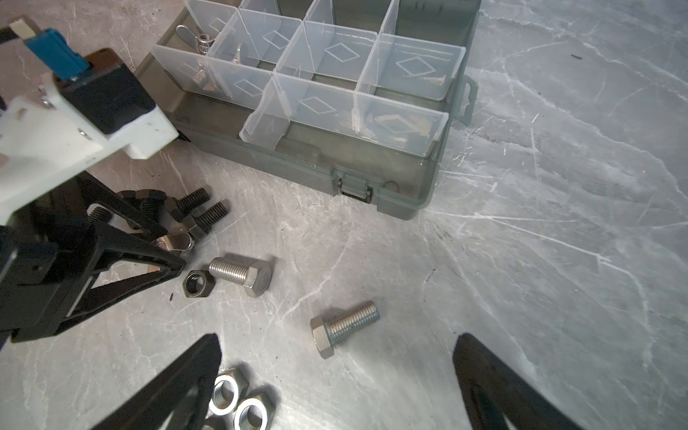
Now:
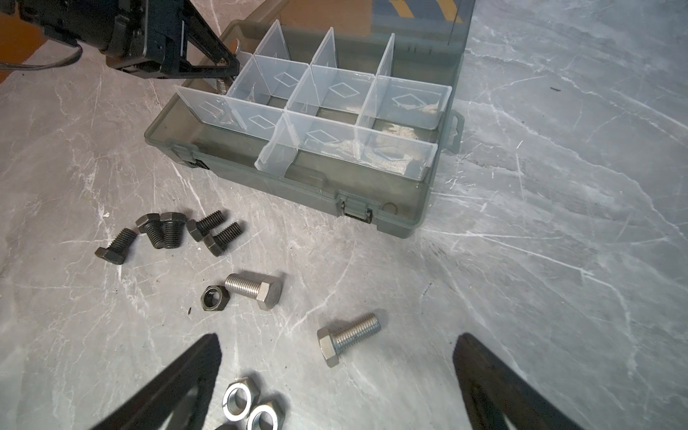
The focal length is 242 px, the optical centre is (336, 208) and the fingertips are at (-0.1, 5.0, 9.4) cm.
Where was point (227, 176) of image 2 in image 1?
[211, 150]
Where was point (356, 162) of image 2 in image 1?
[354, 136]
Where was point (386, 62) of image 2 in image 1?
[390, 19]
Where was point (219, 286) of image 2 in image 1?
[203, 270]
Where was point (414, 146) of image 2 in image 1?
[421, 116]
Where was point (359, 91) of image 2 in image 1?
[359, 54]
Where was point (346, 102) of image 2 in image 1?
[344, 67]
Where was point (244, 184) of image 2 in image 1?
[230, 158]
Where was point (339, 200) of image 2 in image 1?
[336, 177]
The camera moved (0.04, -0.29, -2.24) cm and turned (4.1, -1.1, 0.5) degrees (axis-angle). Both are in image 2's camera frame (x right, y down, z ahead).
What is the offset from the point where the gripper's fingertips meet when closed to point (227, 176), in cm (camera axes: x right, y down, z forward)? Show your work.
In image 1: (211, 150)
Lens distortion: small
Corrected for the turn = (211, 150) rotated by (-4.1, 1.1, -0.5) degrees = (218, 170)
Disparity in x = 218 − 227 = -9 px, too small to triangulate
Estimated depth ≈ 26.6 cm
Right of the camera ≈ -12.0 cm
Down from the camera ≈ -3.3 cm
Offset = (right, down, depth) − fingertips = (-12.0, -3.3, 26.6) − (-0.1, 5.0, 9.4) = (-11.9, -8.3, 17.2) cm
If I closed now, would that point be between the fingertips? no
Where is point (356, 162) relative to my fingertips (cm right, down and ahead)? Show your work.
In image 1: (354, 136)
Lens distortion: small
Corrected for the turn = (354, 136) rotated by (-4.1, 1.1, -0.5) degrees = (358, 154)
Disparity in y = 154 − 162 = -8 px, too small to triangulate
Estimated depth ≈ 26.4 cm
Right of the camera ≈ 2.1 cm
Down from the camera ≈ -4.6 cm
Offset = (right, down, depth) − fingertips = (2.1, -4.6, 26.4) − (-0.1, 5.0, 9.4) = (2.2, -9.6, 17.0) cm
If I closed now, would that point be between the fingertips? no
